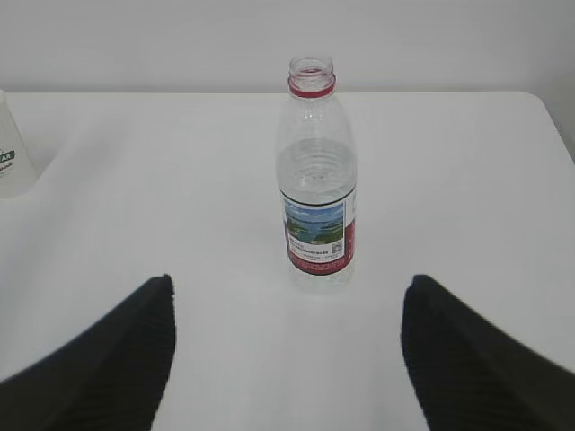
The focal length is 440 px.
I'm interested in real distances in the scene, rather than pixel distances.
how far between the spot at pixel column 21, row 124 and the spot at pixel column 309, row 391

Roughly 57.1 centimetres.

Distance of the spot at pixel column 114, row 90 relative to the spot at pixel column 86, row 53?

Around 6.7 centimetres, point to point.

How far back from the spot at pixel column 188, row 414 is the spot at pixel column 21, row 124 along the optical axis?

Estimated 30.4 centimetres.

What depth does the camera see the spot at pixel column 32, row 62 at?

The depth is 69.4 centimetres.

